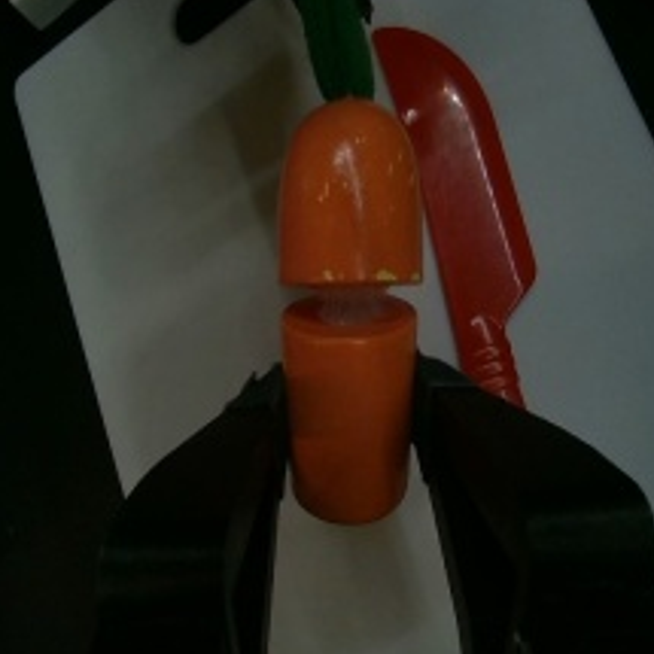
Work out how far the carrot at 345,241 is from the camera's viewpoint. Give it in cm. 10.9 cm
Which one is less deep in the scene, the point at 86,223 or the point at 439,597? the point at 439,597
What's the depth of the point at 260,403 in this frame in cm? 11.3 cm
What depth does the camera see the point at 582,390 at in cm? 19.7 cm
